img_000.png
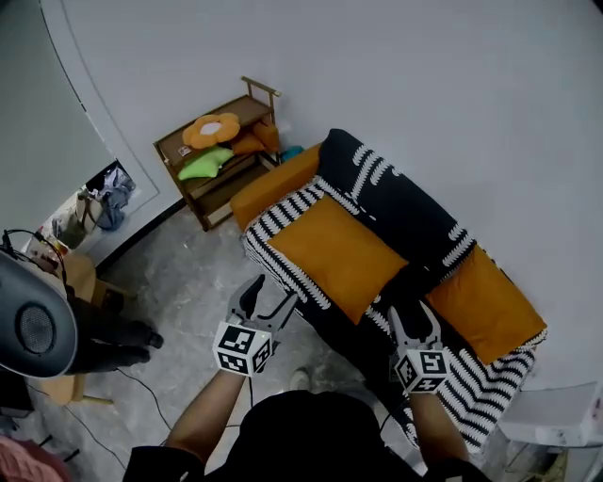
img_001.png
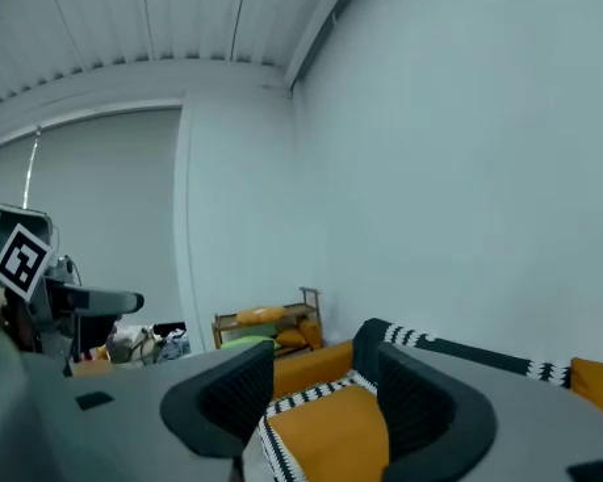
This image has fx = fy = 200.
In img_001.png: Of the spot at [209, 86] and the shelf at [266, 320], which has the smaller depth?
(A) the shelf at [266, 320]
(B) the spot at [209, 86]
A
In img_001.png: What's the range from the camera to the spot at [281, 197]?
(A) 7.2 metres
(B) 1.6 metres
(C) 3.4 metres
B
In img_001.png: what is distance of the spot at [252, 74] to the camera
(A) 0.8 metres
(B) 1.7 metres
B
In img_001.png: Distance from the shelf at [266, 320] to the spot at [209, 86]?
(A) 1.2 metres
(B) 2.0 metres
B
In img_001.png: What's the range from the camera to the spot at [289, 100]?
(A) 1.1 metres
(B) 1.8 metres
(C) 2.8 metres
B
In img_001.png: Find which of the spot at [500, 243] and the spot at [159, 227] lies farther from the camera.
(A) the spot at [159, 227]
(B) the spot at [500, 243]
A
